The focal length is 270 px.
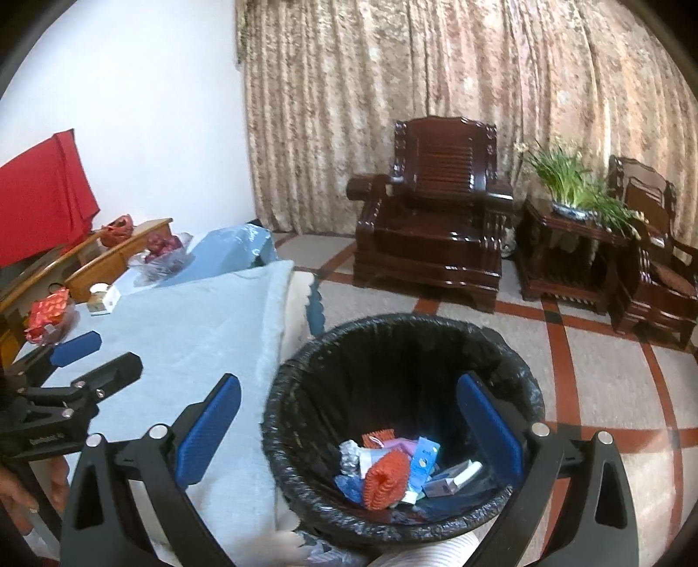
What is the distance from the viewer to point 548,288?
1206 mm

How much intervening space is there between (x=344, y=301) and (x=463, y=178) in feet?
3.64

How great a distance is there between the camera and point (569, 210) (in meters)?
1.00

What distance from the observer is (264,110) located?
2.04 meters

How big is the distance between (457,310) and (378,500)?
1.12 meters

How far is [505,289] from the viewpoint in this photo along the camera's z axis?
1.40 m

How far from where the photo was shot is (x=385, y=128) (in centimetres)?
173.8

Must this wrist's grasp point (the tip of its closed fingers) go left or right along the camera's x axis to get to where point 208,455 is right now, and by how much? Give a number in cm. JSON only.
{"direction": "left", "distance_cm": 5.3}

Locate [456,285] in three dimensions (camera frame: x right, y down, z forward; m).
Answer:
(0.534, -0.057, 1.254)

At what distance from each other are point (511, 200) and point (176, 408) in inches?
50.37

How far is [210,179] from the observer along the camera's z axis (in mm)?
2017

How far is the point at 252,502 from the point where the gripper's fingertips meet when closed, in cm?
22.0

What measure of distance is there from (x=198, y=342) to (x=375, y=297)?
1.11 metres

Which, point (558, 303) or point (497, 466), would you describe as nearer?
point (497, 466)

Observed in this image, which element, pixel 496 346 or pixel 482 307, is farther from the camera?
pixel 482 307

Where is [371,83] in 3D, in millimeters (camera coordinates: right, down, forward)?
(175, -1640, 1569)

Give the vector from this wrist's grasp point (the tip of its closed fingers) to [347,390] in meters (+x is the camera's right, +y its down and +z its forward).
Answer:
(-0.004, 0.122, 0.308)

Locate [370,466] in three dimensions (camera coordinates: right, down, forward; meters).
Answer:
(0.035, 0.280, 0.382)

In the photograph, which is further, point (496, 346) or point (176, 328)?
point (176, 328)

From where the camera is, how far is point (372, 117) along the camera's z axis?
68.56 inches

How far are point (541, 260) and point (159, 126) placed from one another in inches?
108.21

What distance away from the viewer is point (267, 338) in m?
0.41

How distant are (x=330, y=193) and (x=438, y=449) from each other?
2.21m

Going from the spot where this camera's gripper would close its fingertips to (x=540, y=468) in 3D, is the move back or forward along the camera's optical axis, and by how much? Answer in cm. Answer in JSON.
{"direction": "back", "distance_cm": 7.9}

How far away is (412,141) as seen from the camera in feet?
5.18

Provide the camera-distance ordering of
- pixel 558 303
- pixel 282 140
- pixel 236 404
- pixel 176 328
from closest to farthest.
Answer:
pixel 236 404, pixel 176 328, pixel 558 303, pixel 282 140

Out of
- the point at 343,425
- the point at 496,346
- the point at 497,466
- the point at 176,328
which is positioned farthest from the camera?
the point at 176,328
